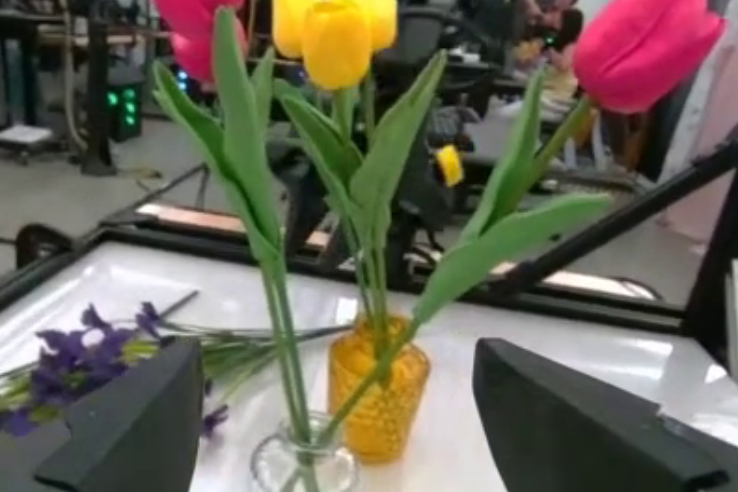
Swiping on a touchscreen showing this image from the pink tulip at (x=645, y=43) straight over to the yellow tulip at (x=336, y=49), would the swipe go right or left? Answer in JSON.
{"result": "left"}
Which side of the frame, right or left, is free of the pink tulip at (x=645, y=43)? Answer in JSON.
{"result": "left"}
